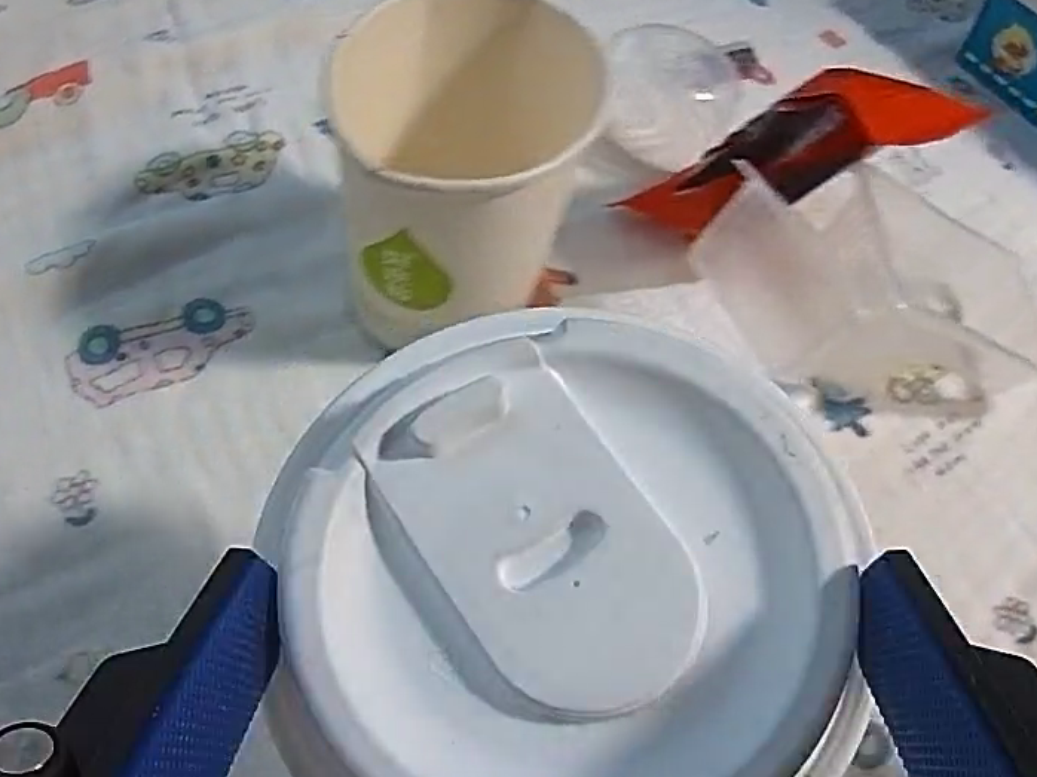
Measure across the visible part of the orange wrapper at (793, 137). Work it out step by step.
Physical span ≈ 2.7 cm
Edges: (778, 100), (816, 189)
Apparent span = √((816 − 778)² + (189 − 100)²) = 97 px
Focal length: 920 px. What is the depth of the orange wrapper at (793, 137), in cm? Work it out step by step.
Distance = focal length × physical span / apparent span = 920 × 2.7 / 97 = 25.6 cm
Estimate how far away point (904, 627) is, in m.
0.100
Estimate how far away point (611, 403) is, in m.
0.129
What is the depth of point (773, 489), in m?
0.124
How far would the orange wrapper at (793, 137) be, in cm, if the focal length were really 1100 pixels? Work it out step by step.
Distance = focal length × physical span / apparent span = 1100 × 2.7 / 97 = 30.6 cm
